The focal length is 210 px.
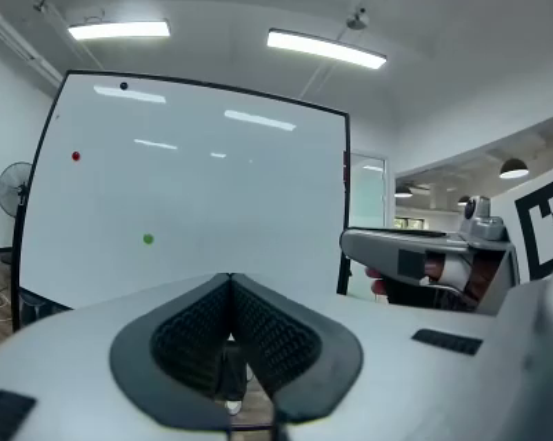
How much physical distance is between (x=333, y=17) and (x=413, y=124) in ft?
6.97

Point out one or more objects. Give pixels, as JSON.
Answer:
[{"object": "pedestal fan", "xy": [14, 192]}]

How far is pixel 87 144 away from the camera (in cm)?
47.2

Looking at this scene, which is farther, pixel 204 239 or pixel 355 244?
pixel 204 239

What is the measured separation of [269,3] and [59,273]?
294.5 cm

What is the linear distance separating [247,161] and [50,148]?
70.4cm

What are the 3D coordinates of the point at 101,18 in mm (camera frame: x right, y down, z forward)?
(-2202, -2529, 1249)

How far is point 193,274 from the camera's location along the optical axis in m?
0.61

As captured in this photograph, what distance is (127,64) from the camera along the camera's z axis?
2.17m

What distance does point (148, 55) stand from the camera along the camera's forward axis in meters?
2.10

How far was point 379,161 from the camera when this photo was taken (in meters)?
3.58

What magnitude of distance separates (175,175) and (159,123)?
188 millimetres

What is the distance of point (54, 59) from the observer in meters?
1.29

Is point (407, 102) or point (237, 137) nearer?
point (237, 137)

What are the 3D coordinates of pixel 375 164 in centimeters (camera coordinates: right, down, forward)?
(180.1, -92.6, 355.5)

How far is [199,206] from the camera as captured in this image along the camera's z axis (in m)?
0.60

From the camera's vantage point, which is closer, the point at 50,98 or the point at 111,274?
the point at 111,274

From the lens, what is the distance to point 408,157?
3192mm
